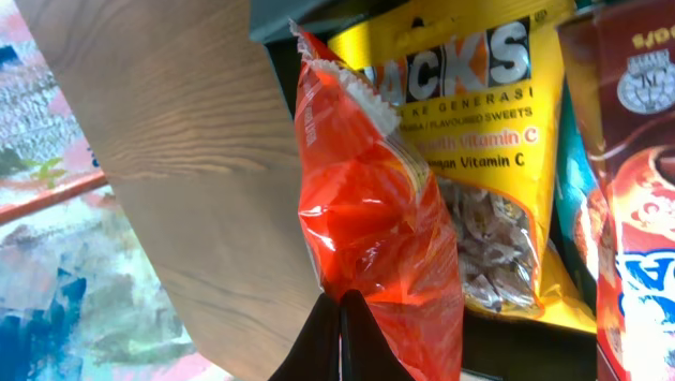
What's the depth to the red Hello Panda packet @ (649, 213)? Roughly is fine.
9 centimeters
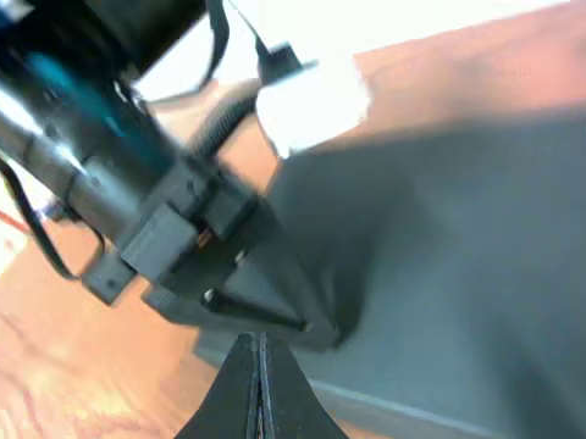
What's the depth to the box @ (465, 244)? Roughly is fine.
20 centimeters
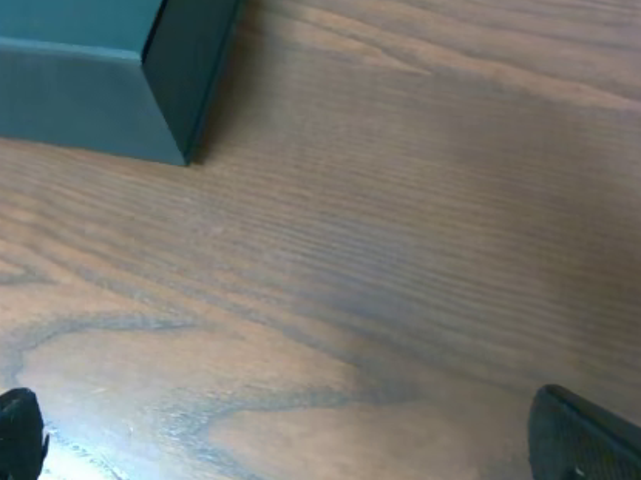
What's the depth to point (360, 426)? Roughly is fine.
23 centimeters
